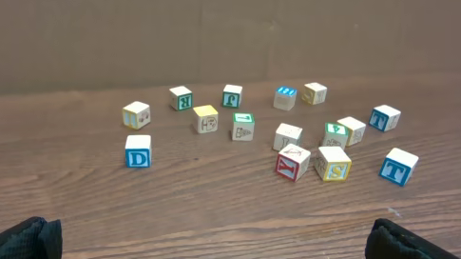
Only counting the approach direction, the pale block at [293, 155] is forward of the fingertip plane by 24.8 cm.
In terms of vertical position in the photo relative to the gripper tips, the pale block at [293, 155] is further up.
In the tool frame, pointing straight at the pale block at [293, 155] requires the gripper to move down.
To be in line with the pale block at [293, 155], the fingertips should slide 10.9 cm right.
